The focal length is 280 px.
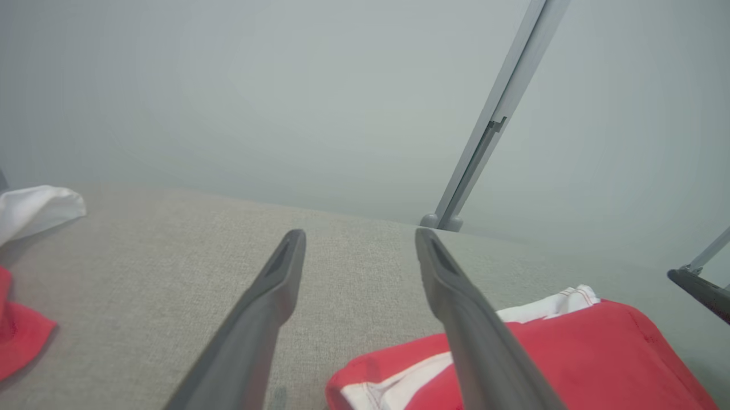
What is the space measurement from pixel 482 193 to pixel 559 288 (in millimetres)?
406

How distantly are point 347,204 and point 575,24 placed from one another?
1.901 feet

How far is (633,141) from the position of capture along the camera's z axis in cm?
65.6

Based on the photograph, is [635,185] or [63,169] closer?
[63,169]

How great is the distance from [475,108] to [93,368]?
2.162 ft

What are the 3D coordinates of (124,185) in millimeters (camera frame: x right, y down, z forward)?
(-284, -38, 322)

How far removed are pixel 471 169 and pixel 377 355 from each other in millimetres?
608

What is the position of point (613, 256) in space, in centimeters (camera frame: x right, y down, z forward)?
(79.8, 12.4, 87.7)

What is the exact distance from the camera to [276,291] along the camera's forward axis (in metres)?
0.075

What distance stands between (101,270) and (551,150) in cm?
81.0

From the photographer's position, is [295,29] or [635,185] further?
[635,185]

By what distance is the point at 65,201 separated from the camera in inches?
9.27

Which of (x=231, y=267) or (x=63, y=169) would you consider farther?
(x=63, y=169)

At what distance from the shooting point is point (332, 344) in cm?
20.1

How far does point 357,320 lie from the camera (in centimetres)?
22.4

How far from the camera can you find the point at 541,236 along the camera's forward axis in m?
0.805

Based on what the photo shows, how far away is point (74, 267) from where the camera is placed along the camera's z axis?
0.672 feet

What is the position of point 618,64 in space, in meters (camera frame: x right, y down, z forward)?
(0.525, -0.321, 0.554)

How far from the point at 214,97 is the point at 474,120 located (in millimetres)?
519

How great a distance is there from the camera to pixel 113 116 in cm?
50.0

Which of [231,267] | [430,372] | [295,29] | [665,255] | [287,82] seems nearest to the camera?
[430,372]

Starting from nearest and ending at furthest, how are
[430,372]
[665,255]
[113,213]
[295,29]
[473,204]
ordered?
[430,372], [113,213], [295,29], [473,204], [665,255]

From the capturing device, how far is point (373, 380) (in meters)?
0.144
